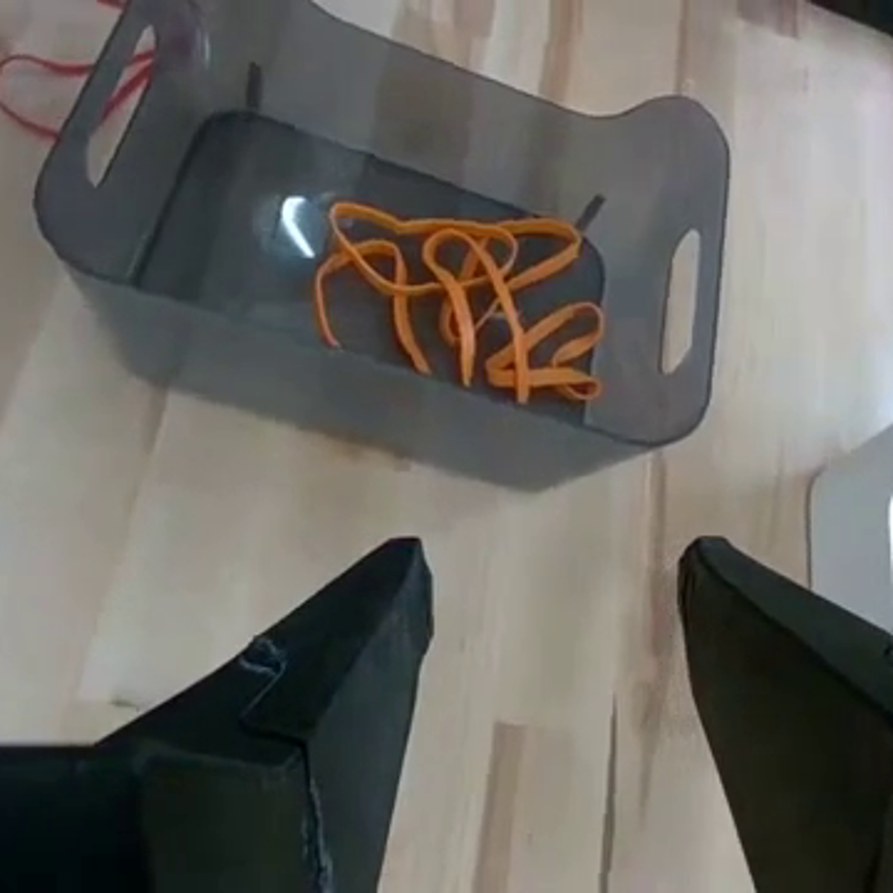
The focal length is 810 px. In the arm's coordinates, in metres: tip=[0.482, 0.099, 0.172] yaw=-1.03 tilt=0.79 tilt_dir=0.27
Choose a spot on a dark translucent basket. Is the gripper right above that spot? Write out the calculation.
Dark translucent basket: pixel (303, 115)
Going straight down, the gripper lands at: (383, 695)
Gap right in the picture ≈ -0.047 m
Gap up in the picture ≈ 0.217 m
Picture right, in the arm's axes = (cos(yaw), sin(yaw)) = (cos(-1.03), sin(-1.03)) = (0.515, -0.857)
Picture up, in the arm's axes = (-sin(yaw), cos(yaw)) = (0.857, 0.515)
Move = gap right · picture right + gap up · picture up = -0.047 · (0.515, -0.857) + 0.217 · (0.857, 0.515) = (0.162, 0.152) m
Goal = tip + move = (0.482, 0.099) + (0.162, 0.152) = (0.644, 0.251) m
Length of the move = √(0.162² + 0.152²) = 0.222 m
Lined up (within 0.02 m)? 0.222 ≥ 0.02, so no
